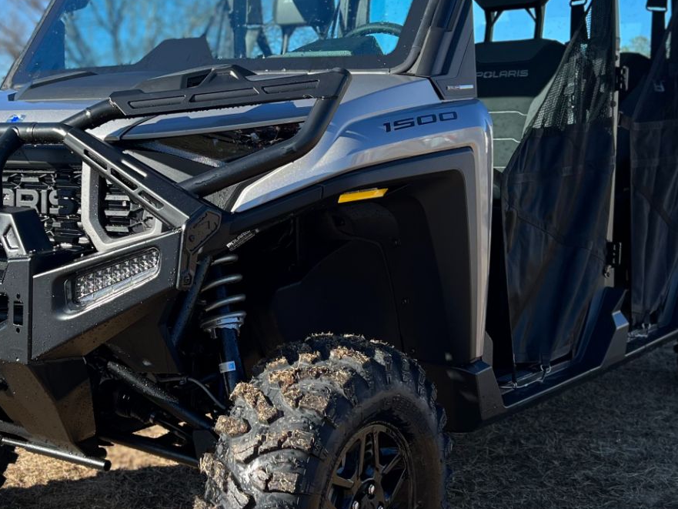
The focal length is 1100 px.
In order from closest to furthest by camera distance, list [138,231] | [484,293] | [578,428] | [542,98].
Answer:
[138,231] < [484,293] < [542,98] < [578,428]

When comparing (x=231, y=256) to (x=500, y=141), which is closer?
(x=231, y=256)

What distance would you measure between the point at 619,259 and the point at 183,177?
2.70m

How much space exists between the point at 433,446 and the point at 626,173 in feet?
7.25

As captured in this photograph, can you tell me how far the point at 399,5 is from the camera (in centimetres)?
367

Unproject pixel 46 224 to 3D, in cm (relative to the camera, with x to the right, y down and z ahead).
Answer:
(-84, -9, 306)

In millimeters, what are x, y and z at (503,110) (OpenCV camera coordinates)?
(743, -659, 5139)

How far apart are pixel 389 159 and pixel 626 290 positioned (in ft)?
7.35

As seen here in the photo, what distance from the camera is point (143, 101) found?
299 centimetres

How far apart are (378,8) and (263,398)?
1472 millimetres

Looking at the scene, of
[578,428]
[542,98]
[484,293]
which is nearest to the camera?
[484,293]

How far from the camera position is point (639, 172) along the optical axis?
5168mm

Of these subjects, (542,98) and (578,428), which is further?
(578,428)

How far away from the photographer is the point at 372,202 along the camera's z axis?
349 centimetres

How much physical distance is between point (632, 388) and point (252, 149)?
4.33m

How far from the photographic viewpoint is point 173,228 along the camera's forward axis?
2758mm

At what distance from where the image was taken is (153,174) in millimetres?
2816

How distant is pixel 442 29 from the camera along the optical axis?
3543 mm

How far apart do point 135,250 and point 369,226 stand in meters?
1.02

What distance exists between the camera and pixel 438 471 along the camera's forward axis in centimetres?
336

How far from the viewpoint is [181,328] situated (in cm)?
308

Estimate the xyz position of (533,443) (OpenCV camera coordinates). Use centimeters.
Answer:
(94, 92, 552)
